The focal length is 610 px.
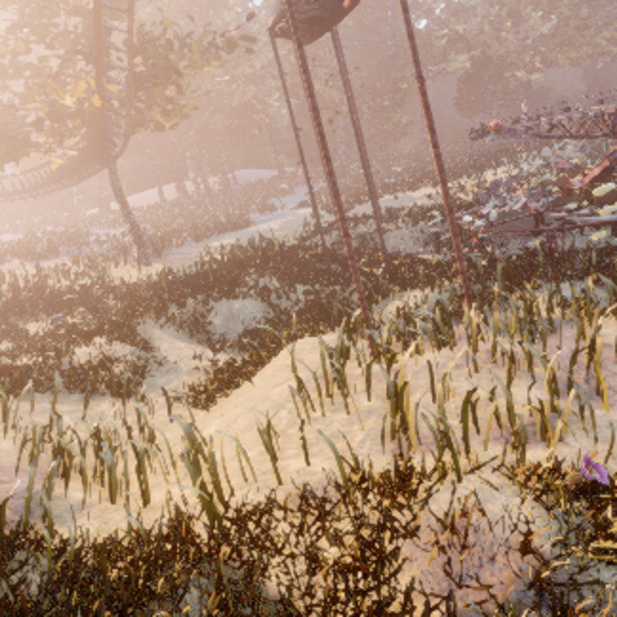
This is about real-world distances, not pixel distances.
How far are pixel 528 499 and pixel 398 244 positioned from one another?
20948mm

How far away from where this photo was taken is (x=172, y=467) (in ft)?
35.5

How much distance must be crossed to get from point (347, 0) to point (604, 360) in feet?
37.4

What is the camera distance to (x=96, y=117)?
28.6m

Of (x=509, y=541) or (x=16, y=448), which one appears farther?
(x=16, y=448)

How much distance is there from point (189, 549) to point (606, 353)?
28.5ft

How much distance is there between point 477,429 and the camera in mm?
9362

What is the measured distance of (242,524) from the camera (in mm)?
7494

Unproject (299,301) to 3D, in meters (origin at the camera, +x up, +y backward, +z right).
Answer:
(0.30, -21.28, -0.44)

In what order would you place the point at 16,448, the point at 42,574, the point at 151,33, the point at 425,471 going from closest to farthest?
the point at 42,574
the point at 425,471
the point at 16,448
the point at 151,33

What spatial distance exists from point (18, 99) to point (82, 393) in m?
17.8

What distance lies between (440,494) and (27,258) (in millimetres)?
34812

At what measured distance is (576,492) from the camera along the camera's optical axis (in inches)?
298

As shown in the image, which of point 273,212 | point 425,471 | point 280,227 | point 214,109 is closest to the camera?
point 425,471

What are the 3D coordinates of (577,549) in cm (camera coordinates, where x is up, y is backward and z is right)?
(-218, -632, 240)

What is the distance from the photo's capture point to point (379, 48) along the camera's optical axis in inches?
2926

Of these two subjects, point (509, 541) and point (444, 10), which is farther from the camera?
point (444, 10)

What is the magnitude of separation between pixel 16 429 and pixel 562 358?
1035 centimetres

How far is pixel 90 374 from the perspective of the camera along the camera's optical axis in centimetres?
1536

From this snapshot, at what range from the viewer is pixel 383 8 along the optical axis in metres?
74.5

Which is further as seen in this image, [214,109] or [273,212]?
[214,109]

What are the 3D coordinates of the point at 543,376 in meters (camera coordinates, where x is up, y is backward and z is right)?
(-1.08, -11.24, 3.84)

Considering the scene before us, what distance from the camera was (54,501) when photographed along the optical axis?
30.5 ft
